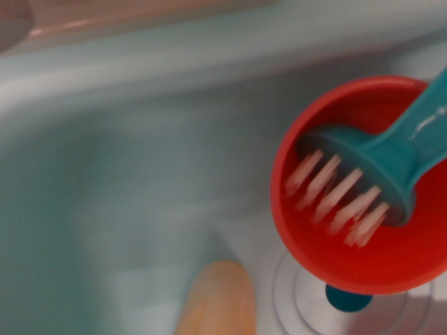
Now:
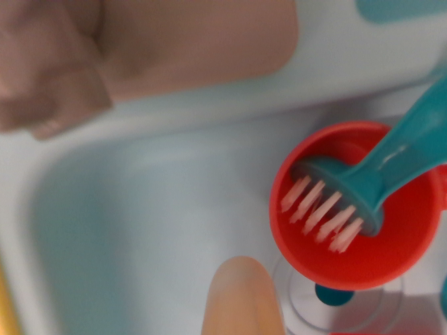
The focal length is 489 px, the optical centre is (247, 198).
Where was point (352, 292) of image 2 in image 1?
[371, 296]
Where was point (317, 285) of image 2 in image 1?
[329, 287]
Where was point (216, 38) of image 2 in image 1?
out of view
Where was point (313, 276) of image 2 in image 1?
[325, 276]
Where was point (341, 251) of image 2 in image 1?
[360, 244]
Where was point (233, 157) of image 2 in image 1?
[227, 130]
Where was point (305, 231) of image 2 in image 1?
[314, 221]
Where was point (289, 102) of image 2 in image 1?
[297, 42]
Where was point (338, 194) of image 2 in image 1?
[358, 172]
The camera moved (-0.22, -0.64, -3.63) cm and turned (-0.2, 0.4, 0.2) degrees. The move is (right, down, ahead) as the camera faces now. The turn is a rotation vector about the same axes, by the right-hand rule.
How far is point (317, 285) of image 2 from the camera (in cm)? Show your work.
Match in image 1: (329, 287)
Lens distortion: small
With the camera's turn undone = (329, 287) rotated by (0.2, -0.4, -0.2) degrees = (326, 285)
Shift in x = 326 - 317 = 9 px, too small to triangulate
Estimated depth ≈ 22.0 cm
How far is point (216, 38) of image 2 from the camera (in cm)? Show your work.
Match in image 1: out of view, so can't triangulate
Estimated depth ≈ 12.3 cm
